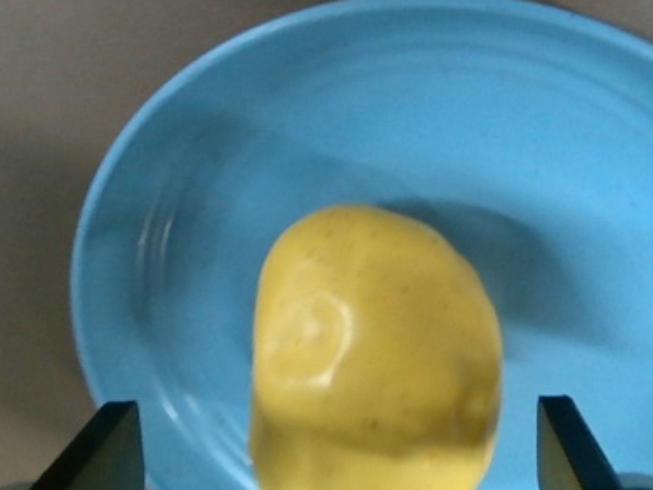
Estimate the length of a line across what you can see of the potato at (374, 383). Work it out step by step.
Actual size ≈ 5.3 cm
Endpoints: (252, 379), (501, 388)
Size in the image = sqrt((501 - 252)^2 + (388 - 379)^2) = 249 px
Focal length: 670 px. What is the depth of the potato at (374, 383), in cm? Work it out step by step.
Depth = focal length * actual size / size in the image = 670 * 5.3 / 249 = 14.3 cm
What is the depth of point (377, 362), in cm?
13.3
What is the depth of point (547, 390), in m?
0.177
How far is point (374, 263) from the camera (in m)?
0.138
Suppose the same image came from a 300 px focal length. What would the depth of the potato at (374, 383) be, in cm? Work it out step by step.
Depth = focal length * actual size / size in the image = 300 * 5.3 / 249 = 6.4 cm
